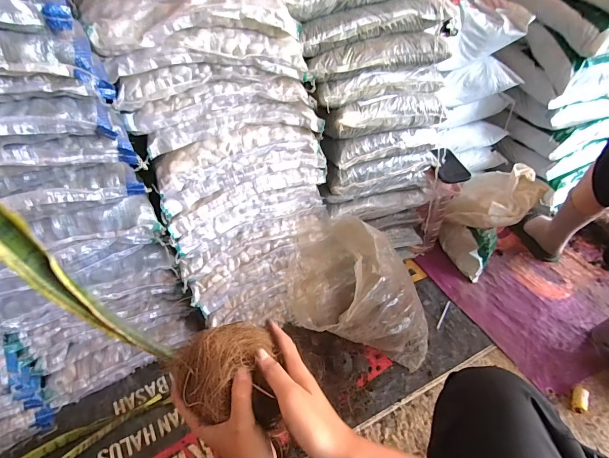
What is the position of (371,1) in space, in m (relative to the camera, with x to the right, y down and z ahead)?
(0.126, -0.427, 0.650)

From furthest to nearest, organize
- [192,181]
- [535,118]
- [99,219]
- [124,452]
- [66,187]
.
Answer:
[535,118] → [124,452] → [192,181] → [99,219] → [66,187]

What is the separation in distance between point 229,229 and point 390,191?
44.7 centimetres

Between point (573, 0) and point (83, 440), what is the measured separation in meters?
1.614

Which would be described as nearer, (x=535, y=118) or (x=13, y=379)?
(x=13, y=379)

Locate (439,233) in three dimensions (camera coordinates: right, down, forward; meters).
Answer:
(0.438, 0.014, 1.120)

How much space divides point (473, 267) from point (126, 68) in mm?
980

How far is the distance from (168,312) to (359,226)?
1.631ft

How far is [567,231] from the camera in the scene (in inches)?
39.25

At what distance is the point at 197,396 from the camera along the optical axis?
0.326 metres

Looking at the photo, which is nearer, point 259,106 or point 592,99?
point 259,106

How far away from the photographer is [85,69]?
0.408 metres

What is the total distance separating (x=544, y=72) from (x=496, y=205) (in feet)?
1.603

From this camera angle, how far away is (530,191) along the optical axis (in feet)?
2.846

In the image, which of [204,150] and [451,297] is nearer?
[204,150]

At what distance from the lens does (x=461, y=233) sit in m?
1.033

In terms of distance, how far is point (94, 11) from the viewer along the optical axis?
52.7 centimetres

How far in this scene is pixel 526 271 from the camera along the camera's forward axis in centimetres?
103.0

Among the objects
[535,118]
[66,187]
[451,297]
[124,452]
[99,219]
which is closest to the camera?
[66,187]

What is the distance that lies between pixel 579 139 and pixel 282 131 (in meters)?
1.042

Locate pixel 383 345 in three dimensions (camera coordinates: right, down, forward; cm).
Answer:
(19.0, 28.0, 83.2)

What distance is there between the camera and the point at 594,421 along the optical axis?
722mm

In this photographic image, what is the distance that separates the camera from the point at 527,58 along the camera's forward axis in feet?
3.542
